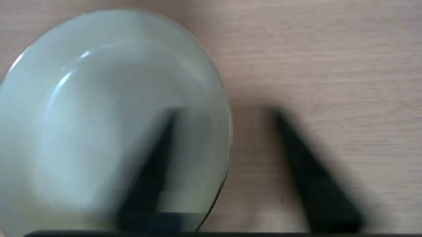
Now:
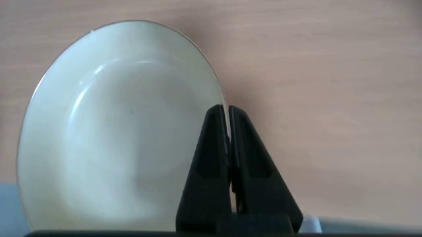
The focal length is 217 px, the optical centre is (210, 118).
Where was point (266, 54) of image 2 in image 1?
[288, 56]
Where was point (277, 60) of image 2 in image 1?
[307, 66]
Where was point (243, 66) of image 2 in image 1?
[250, 77]
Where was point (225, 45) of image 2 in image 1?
[218, 39]
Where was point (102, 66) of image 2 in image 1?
moved
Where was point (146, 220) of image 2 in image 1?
out of view
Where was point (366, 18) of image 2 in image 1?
out of view
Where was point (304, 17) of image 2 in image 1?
out of view
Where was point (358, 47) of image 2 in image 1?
out of view
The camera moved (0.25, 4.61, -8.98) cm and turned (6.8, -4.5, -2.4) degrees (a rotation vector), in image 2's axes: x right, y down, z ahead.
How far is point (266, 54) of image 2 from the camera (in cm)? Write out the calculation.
In image 1: (288, 56)
Lens distortion: small
Without the rotation = (288, 56) rotated by (-6.8, 4.5, 2.4) degrees = (308, 85)
Shift in x = 308 − 266 = 42 px
Pixels from centre = 308 − 210 = 98 px
Depth = (focal length × move right − pixels from centre × move ahead) / shift = (217 × 0.25 − 98 × (-8.98)) / 42 = (54.25 − (-880.04)) / 42 = 934.29 / 42 = 22.2 cm
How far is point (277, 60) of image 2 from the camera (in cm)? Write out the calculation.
In image 1: (307, 66)
Lens distortion: small
Without the rotation = (307, 66) rotated by (-6.8, 4.5, 2.4) degrees = (328, 96)
Shift in x = 328 − 277 = 51 px
Pixels from centre = 328 − 210 = 118 px
Depth = (focal length × move right − pixels from centre × move ahead) / shift = (217 × 0.25 − 118 × (-8.98)) / 51 = (54.25 − (-1059.64)) / 51 = 1113.89 / 51 = 21.8 cm
